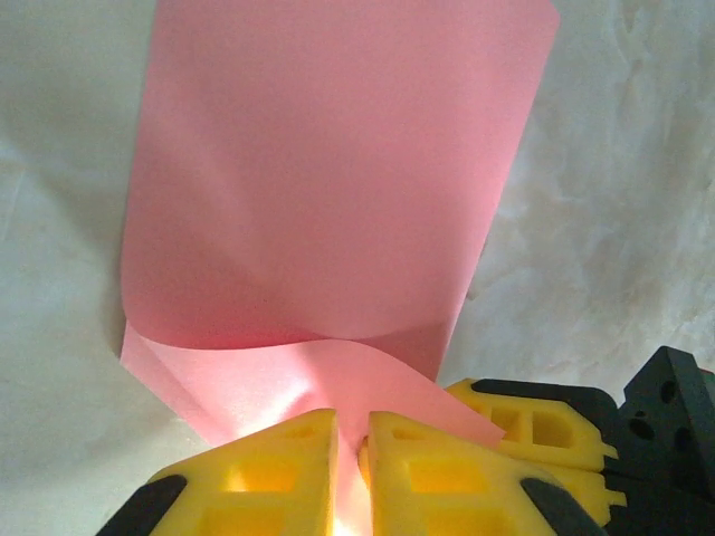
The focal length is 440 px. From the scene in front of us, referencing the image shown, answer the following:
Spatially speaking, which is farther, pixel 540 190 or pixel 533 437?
pixel 540 190

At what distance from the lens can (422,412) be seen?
12.1 cm

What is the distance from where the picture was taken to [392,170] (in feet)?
0.36

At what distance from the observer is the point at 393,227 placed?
0.12 meters

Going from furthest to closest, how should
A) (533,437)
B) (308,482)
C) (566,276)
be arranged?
(566,276) → (533,437) → (308,482)

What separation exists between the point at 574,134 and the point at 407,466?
0.14 metres

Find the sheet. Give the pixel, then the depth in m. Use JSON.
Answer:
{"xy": [336, 169], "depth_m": 0.099}

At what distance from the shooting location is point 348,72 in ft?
0.31

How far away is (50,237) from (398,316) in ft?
0.28

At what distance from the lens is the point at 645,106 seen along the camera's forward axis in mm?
177

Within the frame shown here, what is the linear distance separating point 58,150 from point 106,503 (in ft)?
0.23

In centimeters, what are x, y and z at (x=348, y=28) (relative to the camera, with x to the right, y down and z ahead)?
(0.0, -5.0, 9.0)

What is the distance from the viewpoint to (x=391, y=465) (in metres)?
0.07

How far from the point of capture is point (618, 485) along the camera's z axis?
0.337ft

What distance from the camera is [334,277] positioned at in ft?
0.35

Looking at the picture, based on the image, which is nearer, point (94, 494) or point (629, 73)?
point (94, 494)

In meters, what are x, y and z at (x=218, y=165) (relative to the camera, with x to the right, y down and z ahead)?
(-0.025, -0.020, 0.083)
